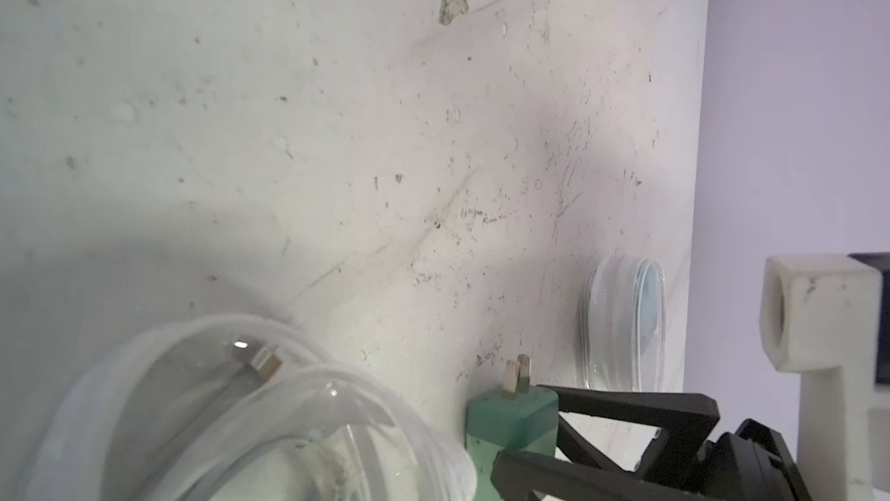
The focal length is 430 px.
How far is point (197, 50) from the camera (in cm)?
9.4
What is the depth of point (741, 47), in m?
0.613
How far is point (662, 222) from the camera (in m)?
0.460
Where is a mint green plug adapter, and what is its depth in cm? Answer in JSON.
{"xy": [510, 415], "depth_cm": 17.2}
